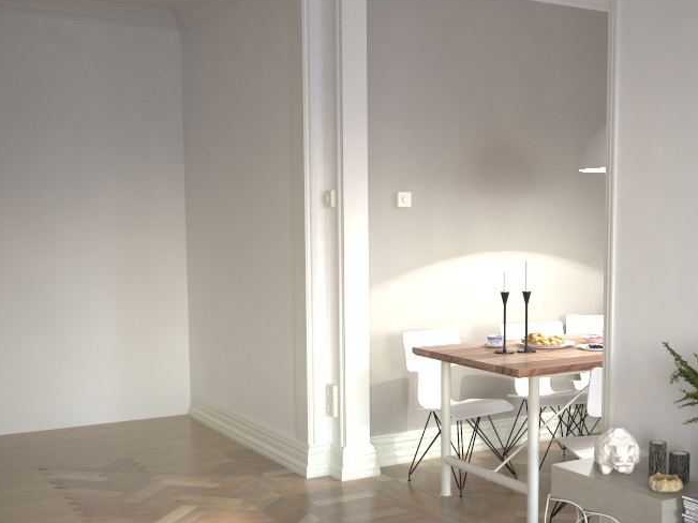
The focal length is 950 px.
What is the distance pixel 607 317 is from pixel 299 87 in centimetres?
243

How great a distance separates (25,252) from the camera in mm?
6316

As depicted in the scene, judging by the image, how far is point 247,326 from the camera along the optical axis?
5845mm

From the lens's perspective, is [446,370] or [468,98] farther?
[468,98]

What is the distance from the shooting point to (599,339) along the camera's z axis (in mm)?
4640

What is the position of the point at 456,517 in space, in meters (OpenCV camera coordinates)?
(0.49, 1.18, 4.32)

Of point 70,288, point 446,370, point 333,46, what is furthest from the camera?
point 70,288

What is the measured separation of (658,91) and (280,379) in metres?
3.04

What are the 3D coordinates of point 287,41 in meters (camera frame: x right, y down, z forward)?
(-0.32, -1.17, 5.19)

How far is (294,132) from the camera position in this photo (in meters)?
5.13

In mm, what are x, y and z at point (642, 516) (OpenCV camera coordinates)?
(853, 740, 2673)

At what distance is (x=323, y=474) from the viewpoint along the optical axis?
5.09 m

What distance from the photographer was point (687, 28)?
290 cm

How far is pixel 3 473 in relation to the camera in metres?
5.31

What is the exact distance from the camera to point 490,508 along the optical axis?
444cm

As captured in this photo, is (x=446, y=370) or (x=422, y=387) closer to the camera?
(x=446, y=370)

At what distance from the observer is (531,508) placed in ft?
13.3

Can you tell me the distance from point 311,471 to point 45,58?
3236 mm

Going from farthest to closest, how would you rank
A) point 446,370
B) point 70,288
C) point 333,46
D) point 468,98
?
point 70,288, point 468,98, point 333,46, point 446,370

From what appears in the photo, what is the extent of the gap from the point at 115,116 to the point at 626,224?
14.1 ft

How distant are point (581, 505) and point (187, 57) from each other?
4674mm

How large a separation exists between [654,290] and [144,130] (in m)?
4.44

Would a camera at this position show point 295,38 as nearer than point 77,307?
Yes
